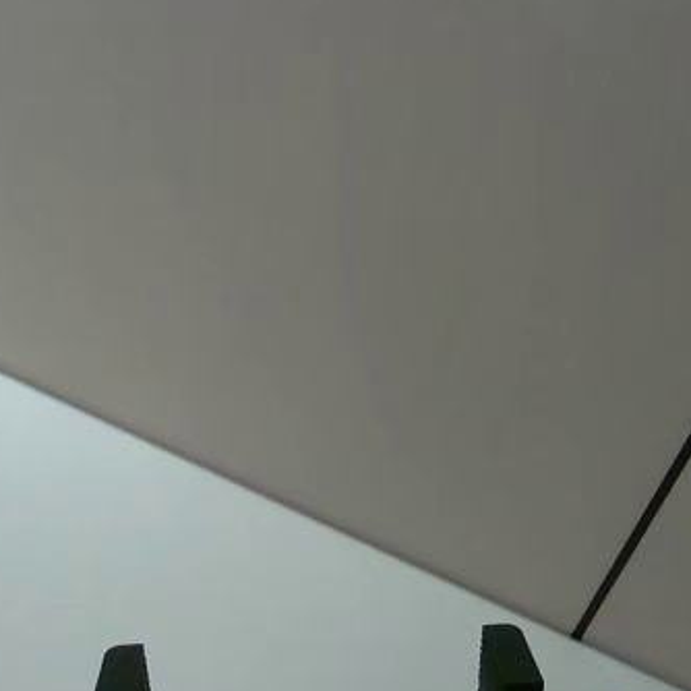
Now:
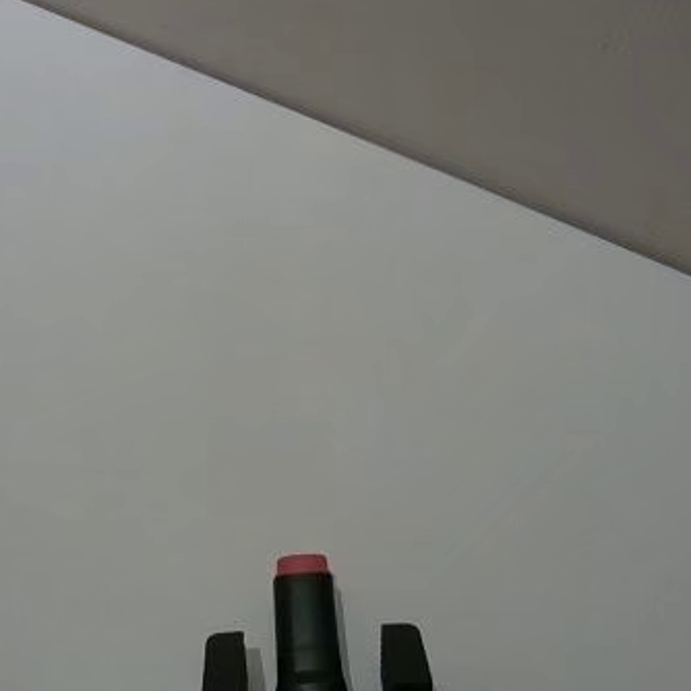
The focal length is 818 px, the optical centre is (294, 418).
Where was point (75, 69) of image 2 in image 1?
[39, 432]
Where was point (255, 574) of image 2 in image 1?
out of view
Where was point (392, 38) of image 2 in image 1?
[266, 437]
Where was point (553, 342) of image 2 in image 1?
[373, 640]
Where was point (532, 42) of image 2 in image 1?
[353, 452]
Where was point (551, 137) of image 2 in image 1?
[367, 504]
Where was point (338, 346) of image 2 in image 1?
[232, 645]
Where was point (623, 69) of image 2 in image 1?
[406, 474]
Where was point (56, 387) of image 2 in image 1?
[34, 677]
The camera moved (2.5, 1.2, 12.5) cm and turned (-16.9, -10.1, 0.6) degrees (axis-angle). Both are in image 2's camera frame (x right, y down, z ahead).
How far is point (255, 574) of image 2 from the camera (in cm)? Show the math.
In image 1: out of view, so can't triangulate
Depth by eye ≈ 20.1 cm
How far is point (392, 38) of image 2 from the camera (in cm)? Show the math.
In image 1: (266, 437)
Lens distortion: small
With the camera's turn undone = (266, 437) rotated by (16.9, 10.1, -0.6) degrees = (413, 188)
Parallax in y = 188 − 38 = 150 px
Pixels from centre = 188 − 418 = -230 px
Depth = (focal length × move down − pixels from centre × move ahead) / parallax = (818 × 1.2 − (-230) × 12.5) / 150 = (981.6 − (-2875)) / 150 = 3856.6 / 150 = 25.7 cm
